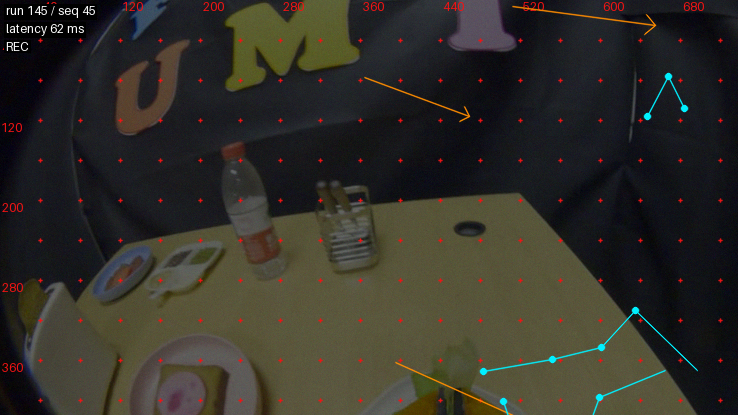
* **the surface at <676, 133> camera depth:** 40.8 centimeters
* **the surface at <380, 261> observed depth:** 47.0 centimeters
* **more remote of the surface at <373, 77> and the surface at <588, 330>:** the surface at <373, 77>
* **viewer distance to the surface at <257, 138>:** 76.2 centimeters
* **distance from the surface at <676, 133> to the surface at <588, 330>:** 58.5 centimeters
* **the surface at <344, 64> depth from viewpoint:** 69.3 centimeters
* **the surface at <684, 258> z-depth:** 39.8 centimeters
